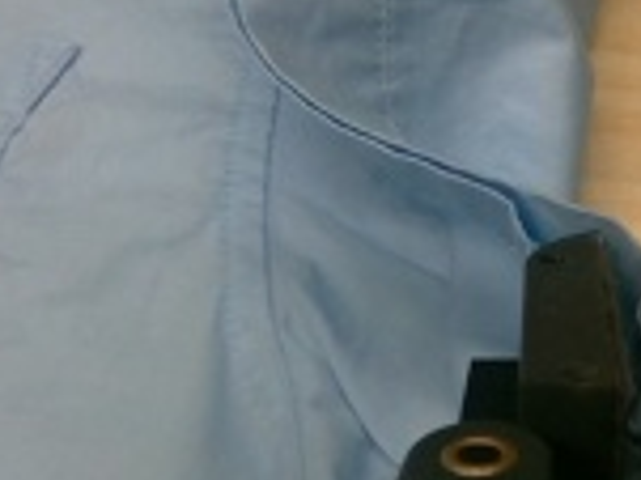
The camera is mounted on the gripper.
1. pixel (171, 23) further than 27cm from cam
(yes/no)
no
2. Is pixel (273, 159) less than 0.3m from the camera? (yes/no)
yes
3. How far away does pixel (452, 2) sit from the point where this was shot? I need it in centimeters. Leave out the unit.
15.3
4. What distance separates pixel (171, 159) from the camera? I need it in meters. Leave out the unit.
0.146
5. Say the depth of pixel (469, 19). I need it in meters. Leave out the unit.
0.153
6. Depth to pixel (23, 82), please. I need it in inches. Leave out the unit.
6.4
